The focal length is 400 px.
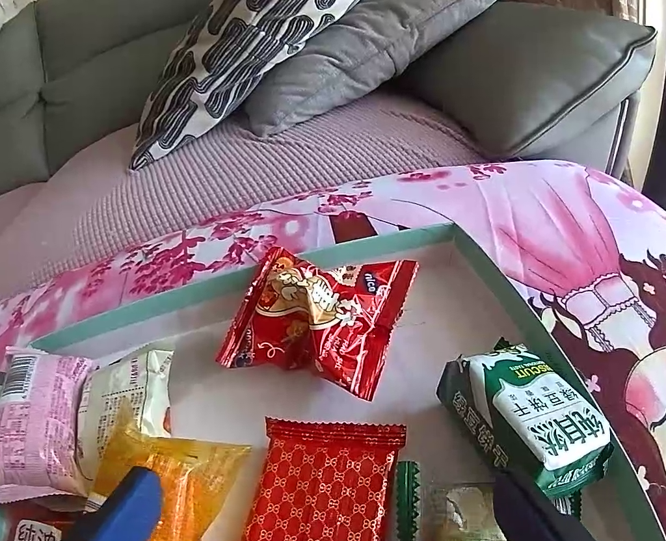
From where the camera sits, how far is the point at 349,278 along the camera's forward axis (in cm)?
19.1

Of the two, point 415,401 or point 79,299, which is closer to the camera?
point 415,401

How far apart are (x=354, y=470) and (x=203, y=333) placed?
126 mm

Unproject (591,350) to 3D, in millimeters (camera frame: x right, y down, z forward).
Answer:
(141, 36, 183)

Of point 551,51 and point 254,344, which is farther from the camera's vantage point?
point 551,51

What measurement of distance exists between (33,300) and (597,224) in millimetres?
489

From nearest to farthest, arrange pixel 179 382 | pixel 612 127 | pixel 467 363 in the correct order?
1. pixel 467 363
2. pixel 179 382
3. pixel 612 127

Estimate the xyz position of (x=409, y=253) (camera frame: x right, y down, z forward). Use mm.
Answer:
(46, -11, 239)

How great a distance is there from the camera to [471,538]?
0.103 metres

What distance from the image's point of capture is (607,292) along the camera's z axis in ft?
0.697

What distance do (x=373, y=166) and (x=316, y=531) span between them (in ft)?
1.105

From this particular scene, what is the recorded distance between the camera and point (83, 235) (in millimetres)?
372

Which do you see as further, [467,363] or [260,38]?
[260,38]

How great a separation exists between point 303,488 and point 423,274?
14.6cm

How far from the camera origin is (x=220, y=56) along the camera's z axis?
387 millimetres

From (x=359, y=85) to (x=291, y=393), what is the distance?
15.66 inches

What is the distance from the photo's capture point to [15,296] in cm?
31.7

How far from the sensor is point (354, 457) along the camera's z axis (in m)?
0.144

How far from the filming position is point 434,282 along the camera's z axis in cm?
23.2

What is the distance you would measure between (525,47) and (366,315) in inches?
16.22

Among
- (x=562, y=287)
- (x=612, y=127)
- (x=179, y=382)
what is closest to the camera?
(x=179, y=382)

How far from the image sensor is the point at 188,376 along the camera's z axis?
0.201m

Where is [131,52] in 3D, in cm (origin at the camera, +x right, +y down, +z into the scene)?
(-43.8, -52.2, 73.0)
